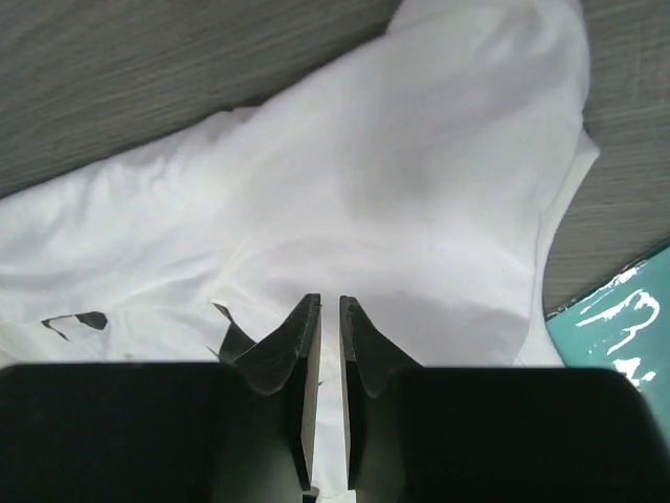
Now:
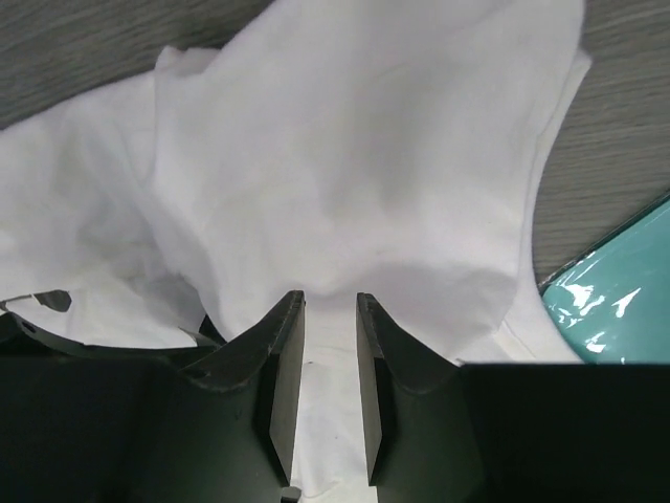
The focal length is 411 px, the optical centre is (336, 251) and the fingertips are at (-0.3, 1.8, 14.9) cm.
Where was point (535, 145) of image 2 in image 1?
[539, 219]
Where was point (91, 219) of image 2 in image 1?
[128, 253]
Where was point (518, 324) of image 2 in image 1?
[530, 360]
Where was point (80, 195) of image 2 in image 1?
[119, 232]
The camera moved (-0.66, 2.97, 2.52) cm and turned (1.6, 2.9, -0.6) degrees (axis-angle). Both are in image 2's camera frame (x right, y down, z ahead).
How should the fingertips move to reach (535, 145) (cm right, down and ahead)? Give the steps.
In image 1: (539, 219)
Lens distortion: small
Corrected for the turn = (539, 219) rotated by (-1.6, -2.9, 0.6) degrees = (514, 233)
Disparity in y = 233 - 145 = 88 px
Pixels from centre = 233 - 251 = -18 px
Depth = (focal length * move down - pixels from centre * move ahead) / disparity = (411 * 2.97 - (-18) * 2.52) / 88 = (1220.67 - (-45.36)) / 88 = 1266.03 / 88 = 14.4 cm
Right of the camera = (x - centre x) * depth / focal length = (535 - 336) * 14.4 / 411 = 7.0 cm
Down from the camera = (y - centre y) * depth / focal length = (145 - 251) * 14.4 / 411 = -3.7 cm
Offset = (right, down, depth) - fingertips = (7.0, -3.7, 14.4) - (-0.3, 1.8, 14.9) = (7.3, -5.5, -0.5) cm
Is that point where the fingertips would close? no
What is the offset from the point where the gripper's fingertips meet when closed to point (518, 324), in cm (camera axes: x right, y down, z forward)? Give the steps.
In image 1: (530, 360)
Lens distortion: small
Corrected for the turn = (530, 360) rotated by (-1.6, -2.9, 0.6) degrees = (505, 372)
Disparity in y = 372 - 324 = 48 px
Pixels from centre = 372 - 251 = 121 px
Depth = (focal length * move down - pixels from centre * move ahead) / disparity = (411 * 2.97 - 121 * 2.52) / 48 = (1220.67 - 304.92) / 48 = 915.75 / 48 = 19.1 cm
Right of the camera = (x - centre x) * depth / focal length = (518 - 336) * 19.1 / 411 = 8.5 cm
Down from the camera = (y - centre y) * depth / focal length = (324 - 251) * 19.1 / 411 = 3.4 cm
Offset = (right, down, depth) - fingertips = (8.5, 3.4, 19.1) - (-0.3, 1.8, 14.9) = (8.8, 1.6, 4.2) cm
Is that point where the fingertips would close? no
